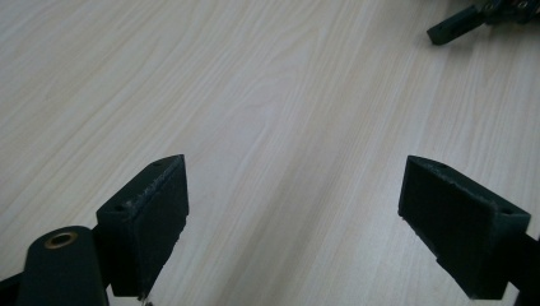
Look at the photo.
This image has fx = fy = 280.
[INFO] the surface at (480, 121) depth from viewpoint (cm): 24
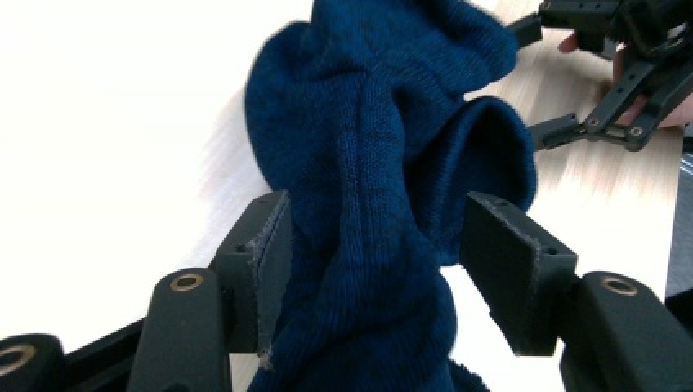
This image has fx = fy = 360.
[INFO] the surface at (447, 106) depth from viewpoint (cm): 17
